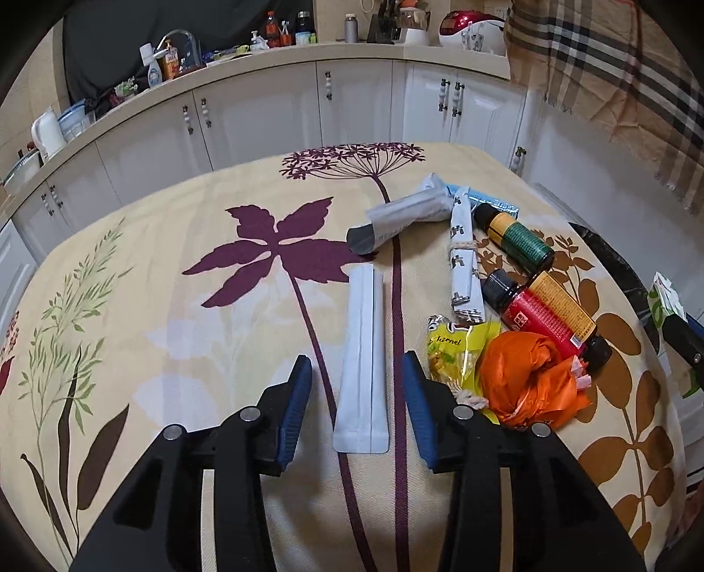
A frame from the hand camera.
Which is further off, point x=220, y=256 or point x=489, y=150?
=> Point x=489, y=150
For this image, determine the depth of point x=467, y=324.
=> 13.6 cm
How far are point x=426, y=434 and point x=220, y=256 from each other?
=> 17.5 cm
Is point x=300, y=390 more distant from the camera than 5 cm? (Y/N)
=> Y
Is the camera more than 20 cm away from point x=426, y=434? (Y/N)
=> N
